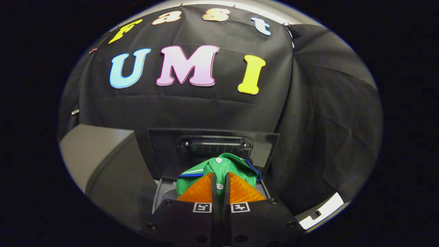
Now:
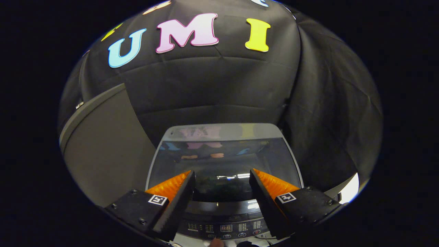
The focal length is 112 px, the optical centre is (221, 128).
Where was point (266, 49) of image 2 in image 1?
[256, 91]
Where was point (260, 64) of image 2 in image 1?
[249, 107]
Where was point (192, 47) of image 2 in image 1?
[190, 86]
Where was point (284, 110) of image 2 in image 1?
hidden
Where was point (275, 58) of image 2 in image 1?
[263, 100]
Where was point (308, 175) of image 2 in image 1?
[289, 202]
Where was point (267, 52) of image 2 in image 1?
[256, 94]
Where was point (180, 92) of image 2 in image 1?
[174, 129]
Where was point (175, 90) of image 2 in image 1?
[169, 125]
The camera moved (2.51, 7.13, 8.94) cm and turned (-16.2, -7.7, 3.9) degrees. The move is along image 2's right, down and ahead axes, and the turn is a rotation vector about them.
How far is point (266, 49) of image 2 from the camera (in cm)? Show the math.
In image 1: (256, 91)
Lens distortion: too large to triangulate
Depth by eye ≈ 47.7 cm
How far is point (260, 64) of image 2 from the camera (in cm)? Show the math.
In image 1: (249, 107)
Lens distortion: too large to triangulate
Depth by eye ≈ 55.0 cm
